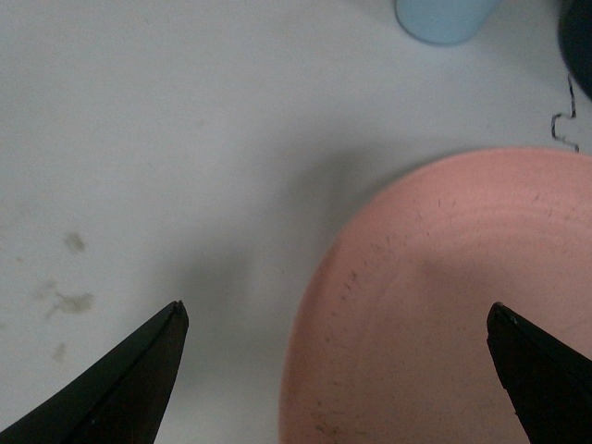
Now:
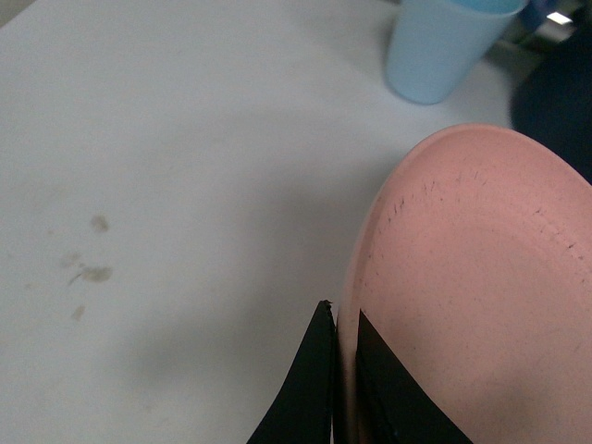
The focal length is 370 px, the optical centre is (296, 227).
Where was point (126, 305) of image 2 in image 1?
[112, 337]
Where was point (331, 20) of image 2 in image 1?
out of view
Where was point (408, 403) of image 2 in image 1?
on the gripper
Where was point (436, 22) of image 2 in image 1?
out of view
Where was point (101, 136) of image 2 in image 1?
[67, 136]
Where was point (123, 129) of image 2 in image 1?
[92, 124]
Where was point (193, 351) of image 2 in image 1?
[194, 384]
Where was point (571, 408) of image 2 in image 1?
out of view
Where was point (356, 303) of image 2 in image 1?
moved
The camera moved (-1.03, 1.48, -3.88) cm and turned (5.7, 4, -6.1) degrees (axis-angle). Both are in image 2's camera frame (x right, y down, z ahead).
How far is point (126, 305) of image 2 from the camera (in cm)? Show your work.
Same point in image 1: (112, 337)
Lens distortion: small
Corrected for the turn = (112, 337) rotated by (-5.7, -4, 6.1) degrees = (58, 360)
Parallax in x = 58 - 126 = -68 px
Pixels from centre = 58 - 296 = -238 px
Depth = (focal length × move right - pixels from centre × move ahead) / parallax = (370 × (-1.03) - (-238) × (-3.88)) / (-68) = (-381.1 - 923.44) / (-68) = -1304.54 / (-68) = 19.2 cm
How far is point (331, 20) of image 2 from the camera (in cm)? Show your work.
Same point in image 1: out of view, so can't triangulate
Depth by eye ≈ 33.6 cm
